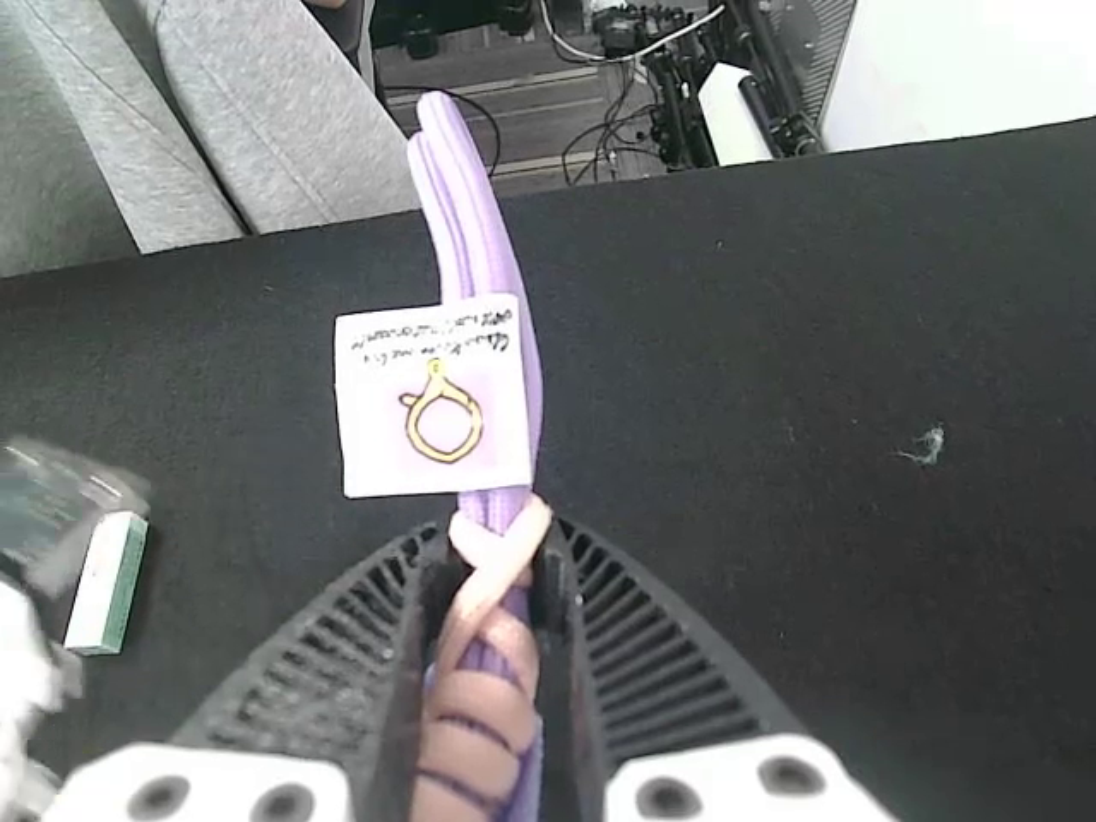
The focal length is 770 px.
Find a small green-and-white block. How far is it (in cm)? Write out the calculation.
Location: (105, 584)
Edges: (90, 655), (126, 512)
Size in the image = √((126 - 90)² + (655 - 512)²) = 147 px
Real size ≈ 6.1 cm
Distance = focal length × real size / size in the image = 770 × 6.1 / 147 = 32.0 cm
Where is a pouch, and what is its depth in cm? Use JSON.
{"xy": [466, 206], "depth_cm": 13.8}
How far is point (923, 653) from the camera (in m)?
0.298
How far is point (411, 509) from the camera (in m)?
0.350
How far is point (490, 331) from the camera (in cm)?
12.7
